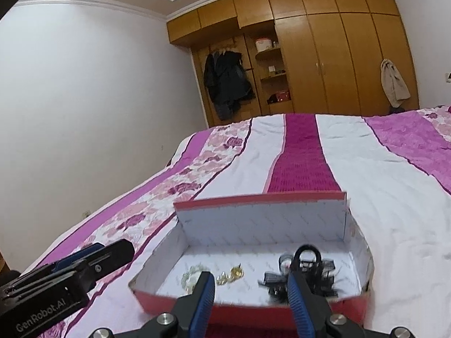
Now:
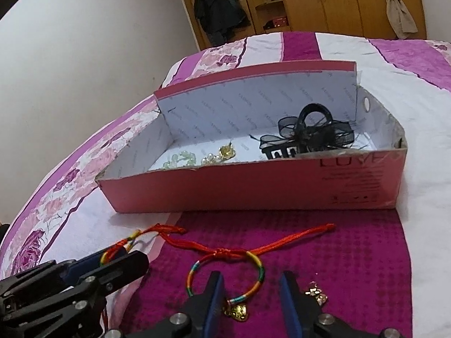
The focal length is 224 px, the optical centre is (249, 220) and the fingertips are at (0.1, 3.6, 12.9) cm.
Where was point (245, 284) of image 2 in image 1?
out of view
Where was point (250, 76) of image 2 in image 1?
[257, 202]
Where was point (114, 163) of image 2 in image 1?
[142, 272]
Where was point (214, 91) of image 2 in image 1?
[226, 211]
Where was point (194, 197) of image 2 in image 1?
[214, 317]
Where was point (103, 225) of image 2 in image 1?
[131, 320]
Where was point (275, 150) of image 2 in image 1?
[275, 286]
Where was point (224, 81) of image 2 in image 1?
[235, 204]
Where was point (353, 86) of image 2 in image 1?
[343, 212]
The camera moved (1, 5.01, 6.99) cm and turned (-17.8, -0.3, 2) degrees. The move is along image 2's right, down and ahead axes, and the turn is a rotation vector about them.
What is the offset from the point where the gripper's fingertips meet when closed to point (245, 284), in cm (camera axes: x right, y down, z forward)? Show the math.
In image 1: out of view, so can't triangulate
Estimated depth ≈ 12.7 cm
Right of the camera = (x − centre x) × depth / focal length = (245 − 249) × 12.7 / 224 = -0.2 cm
Down from the camera = (y − centre y) × depth / focal length = (284 − 220) × 12.7 / 224 = 3.6 cm
Offset = (right, down, depth) − fingertips = (-0.2, 3.6, 12.7) − (0.1, 3.6, 12.9) = (-0.3, 0.0, -0.2) cm
Between the fingers? yes
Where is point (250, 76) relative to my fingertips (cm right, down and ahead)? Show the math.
In image 1: (257, 202)
Lens distortion: too large to triangulate
Estimated depth ≈ 22.9 cm
Right of the camera ≈ 0.1 cm
Down from the camera ≈ -17.4 cm
Offset = (right, down, depth) − fingertips = (0.1, -17.4, 22.9) − (0.1, 3.6, 12.9) = (0.0, -21.0, 10.0) cm
Between the fingers? no
